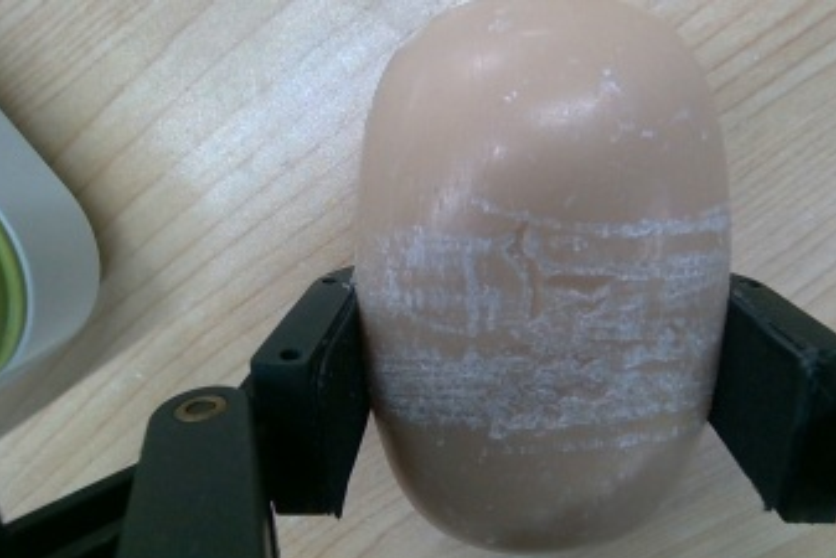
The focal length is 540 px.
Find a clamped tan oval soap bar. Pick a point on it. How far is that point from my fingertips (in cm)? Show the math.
Where the fingertips would meet: pixel (527, 307), depth ~ 11.2 cm
Clamped tan oval soap bar: pixel (542, 266), depth ~ 7.1 cm
Ahead = object depth - fingertip depth = 7.1 - 11.2 = -4.1 cm
Right of the fingertips ~ -0.2 cm
Down from the fingertips ~ -0.6 cm
Straight-line distance = sqrt(ahead**2 + right**2 + down**2) = sqrt((-4.1)**2 + (-0.2)**2 + (-0.6)**2) = 4.1 cm
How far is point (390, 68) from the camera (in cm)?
7.9
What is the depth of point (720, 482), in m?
0.130
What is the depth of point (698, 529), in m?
0.134
